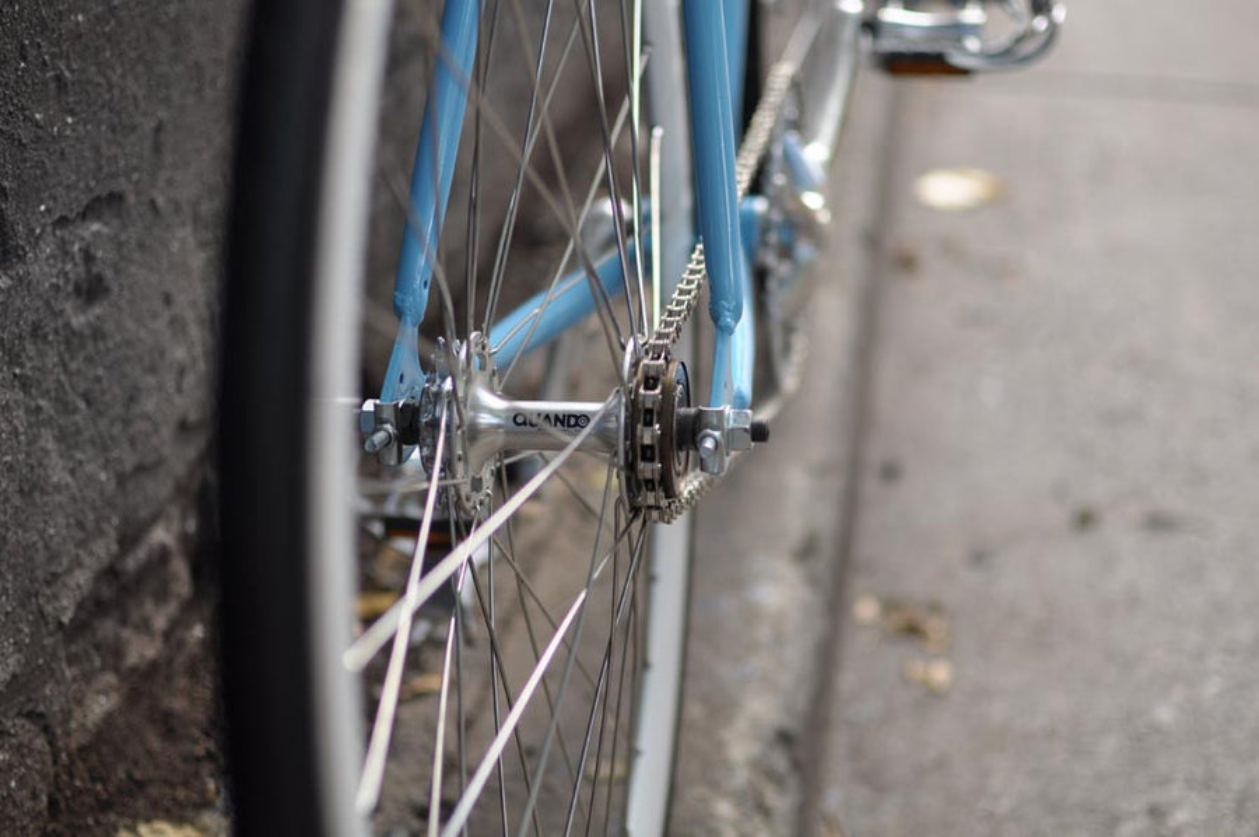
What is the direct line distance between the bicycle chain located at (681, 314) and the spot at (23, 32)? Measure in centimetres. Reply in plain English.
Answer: The vector from the bicycle chain located at (681, 314) to the spot at (23, 32) has a length of 31.5 cm.
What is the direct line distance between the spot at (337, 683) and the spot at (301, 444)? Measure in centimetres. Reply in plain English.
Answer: The vector from the spot at (337, 683) to the spot at (301, 444) has a length of 7.2 cm.
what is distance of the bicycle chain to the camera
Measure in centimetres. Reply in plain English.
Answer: The estimated depth of the bicycle chain from the camera is 103.3 cm.
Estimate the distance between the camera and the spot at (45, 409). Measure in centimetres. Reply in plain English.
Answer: From the viewpoint of this photo, the spot at (45, 409) is 108.0 cm away.
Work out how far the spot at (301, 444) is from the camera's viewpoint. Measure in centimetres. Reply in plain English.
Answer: Relative to the camera, the spot at (301, 444) sits at a depth of 69.5 cm.
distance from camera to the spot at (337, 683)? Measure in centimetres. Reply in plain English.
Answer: The depth of the spot at (337, 683) is 69.5 cm.
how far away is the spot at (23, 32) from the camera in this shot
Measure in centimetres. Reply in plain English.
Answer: Looking through the camera, the spot at (23, 32) is about 102.3 cm away.
